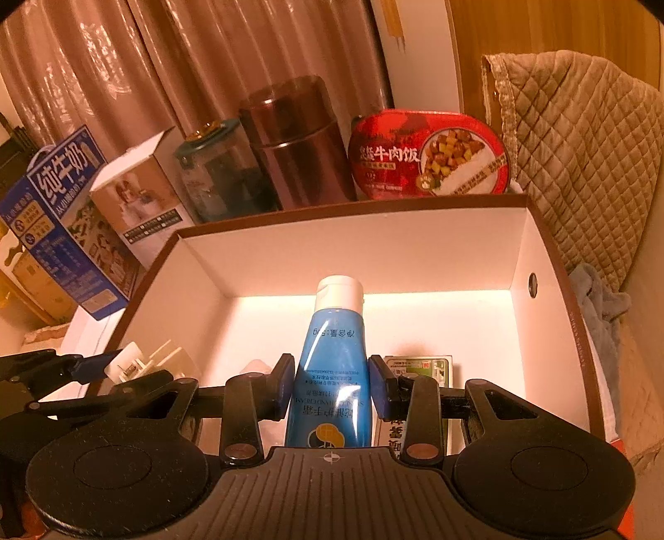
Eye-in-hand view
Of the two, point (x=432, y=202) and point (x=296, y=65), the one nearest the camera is point (x=432, y=202).
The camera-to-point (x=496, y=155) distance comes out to 29cm.
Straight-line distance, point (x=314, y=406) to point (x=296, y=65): 124cm.
